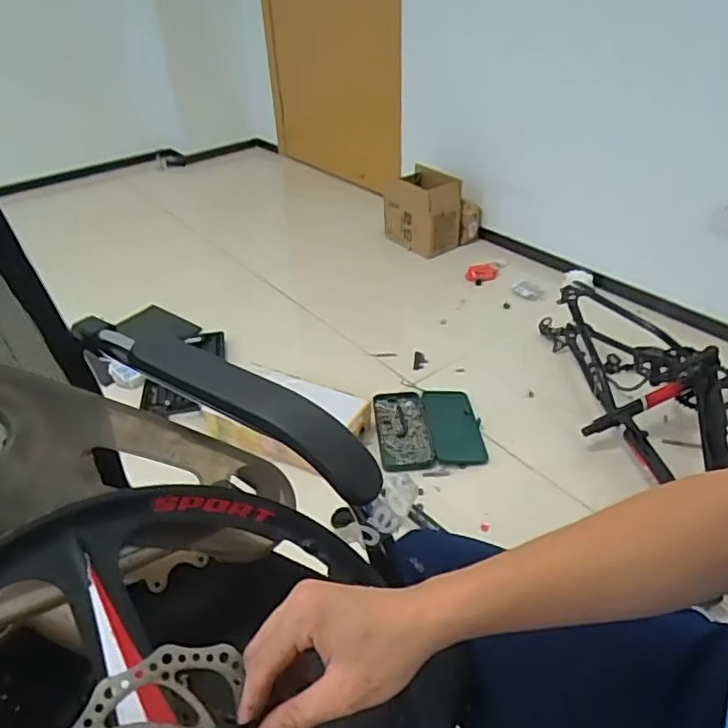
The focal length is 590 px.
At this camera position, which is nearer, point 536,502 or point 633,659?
point 633,659

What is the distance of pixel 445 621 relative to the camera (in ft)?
1.19

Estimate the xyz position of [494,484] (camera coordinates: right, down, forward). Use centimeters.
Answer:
(28.5, 26.3, 128.9)

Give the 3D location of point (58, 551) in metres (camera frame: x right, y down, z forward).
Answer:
(-0.228, 0.140, 0.441)

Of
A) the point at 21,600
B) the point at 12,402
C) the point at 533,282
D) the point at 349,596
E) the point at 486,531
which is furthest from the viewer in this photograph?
the point at 533,282

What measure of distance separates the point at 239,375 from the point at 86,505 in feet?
0.53

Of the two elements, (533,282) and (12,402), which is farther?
(533,282)

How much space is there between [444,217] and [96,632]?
1.82 meters

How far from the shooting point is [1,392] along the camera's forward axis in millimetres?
505

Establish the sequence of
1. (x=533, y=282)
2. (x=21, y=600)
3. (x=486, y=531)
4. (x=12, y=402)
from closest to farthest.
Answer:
(x=21, y=600) < (x=12, y=402) < (x=486, y=531) < (x=533, y=282)

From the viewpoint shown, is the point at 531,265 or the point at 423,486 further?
the point at 531,265

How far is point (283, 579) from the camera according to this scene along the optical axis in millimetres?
623

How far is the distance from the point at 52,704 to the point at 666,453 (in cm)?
127.0

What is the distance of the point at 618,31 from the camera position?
850 millimetres

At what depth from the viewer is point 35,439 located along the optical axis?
0.50 meters

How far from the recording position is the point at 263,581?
619 millimetres

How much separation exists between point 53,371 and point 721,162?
149.8 centimetres

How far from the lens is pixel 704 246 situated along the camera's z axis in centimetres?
168.3

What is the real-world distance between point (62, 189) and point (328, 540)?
228.9cm

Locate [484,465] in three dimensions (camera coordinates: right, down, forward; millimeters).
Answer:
(270, 228, 1322)

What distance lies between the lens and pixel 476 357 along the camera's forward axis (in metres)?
1.65

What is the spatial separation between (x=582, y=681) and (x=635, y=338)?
3.886ft

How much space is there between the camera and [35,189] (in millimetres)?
2310
